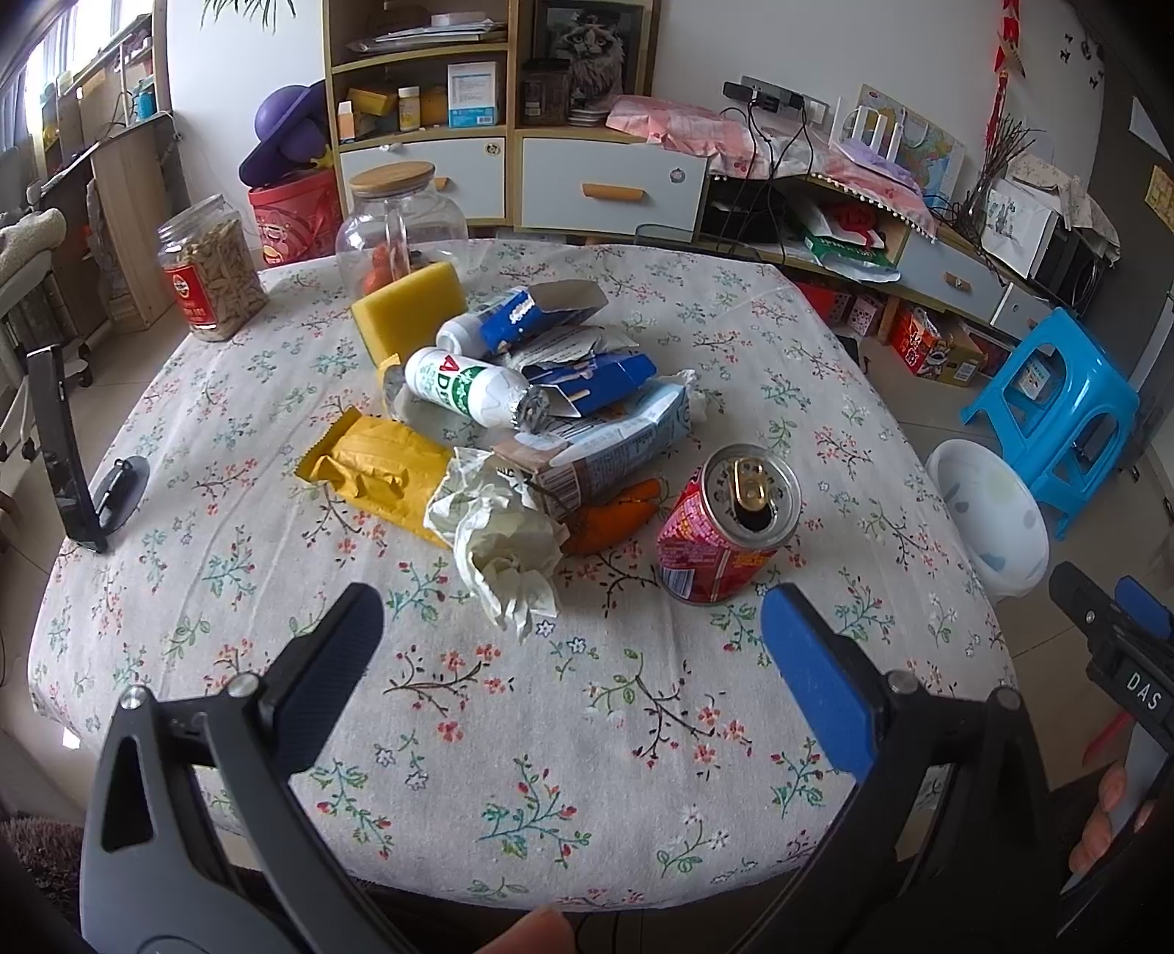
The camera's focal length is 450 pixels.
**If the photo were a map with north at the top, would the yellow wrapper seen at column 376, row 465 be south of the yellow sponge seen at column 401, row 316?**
yes

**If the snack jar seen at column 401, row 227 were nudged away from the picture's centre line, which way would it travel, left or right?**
left

